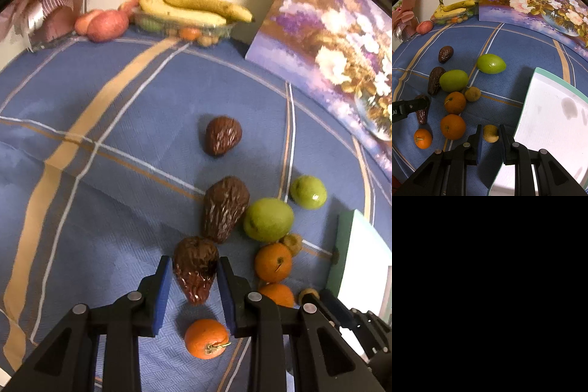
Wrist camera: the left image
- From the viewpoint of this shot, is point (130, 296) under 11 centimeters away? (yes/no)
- Yes.
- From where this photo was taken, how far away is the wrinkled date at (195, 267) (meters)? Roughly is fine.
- Approximately 0.12 meters.
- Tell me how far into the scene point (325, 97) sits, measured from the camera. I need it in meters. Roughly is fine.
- Approximately 0.27 meters.
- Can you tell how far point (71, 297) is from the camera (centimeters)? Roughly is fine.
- Approximately 11 centimeters.
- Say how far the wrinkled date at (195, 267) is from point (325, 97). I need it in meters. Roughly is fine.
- Approximately 0.40 meters.
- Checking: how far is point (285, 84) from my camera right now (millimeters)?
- Approximately 273 millimeters.
